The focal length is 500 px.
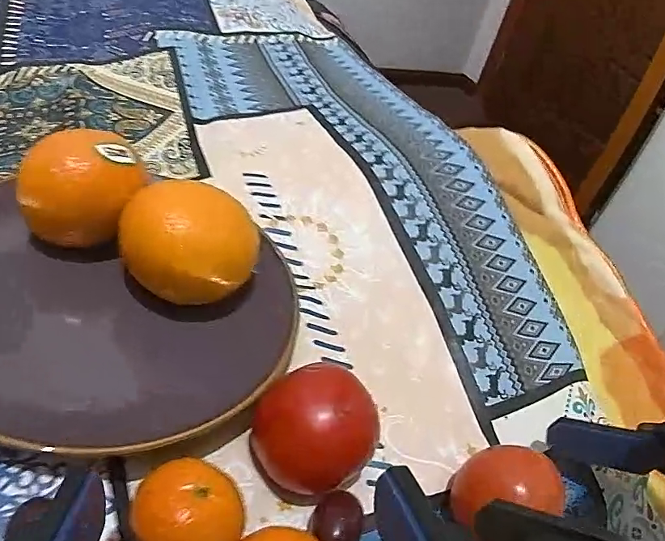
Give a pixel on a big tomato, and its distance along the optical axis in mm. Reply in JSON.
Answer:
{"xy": [315, 428], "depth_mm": 162}

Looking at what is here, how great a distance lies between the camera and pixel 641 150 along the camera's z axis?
3.538 feet

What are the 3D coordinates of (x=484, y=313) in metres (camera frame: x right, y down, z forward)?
(0.083, 0.021, 0.263)

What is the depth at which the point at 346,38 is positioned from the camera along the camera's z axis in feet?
4.99

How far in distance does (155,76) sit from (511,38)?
2.01 meters

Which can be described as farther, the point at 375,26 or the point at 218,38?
the point at 375,26

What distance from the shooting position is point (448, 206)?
0.982 ft

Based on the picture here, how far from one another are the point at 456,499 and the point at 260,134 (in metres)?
0.27

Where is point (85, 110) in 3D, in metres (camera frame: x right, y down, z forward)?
(-0.176, -0.126, 0.326)

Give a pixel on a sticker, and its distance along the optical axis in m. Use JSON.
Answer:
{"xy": [116, 154], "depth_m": 0.218}

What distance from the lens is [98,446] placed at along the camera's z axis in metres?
0.14

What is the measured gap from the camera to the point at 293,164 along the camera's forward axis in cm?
31.5

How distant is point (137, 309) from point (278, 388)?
8.2 centimetres

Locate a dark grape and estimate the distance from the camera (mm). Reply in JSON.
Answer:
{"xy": [339, 521], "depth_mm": 157}

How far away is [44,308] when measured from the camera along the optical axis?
193mm

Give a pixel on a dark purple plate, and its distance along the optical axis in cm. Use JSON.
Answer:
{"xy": [48, 351], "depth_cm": 17.6}

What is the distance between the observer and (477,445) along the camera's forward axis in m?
0.21

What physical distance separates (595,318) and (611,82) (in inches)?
70.00

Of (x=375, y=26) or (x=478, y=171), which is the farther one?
(x=375, y=26)

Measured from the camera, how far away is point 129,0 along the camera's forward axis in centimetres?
43.4
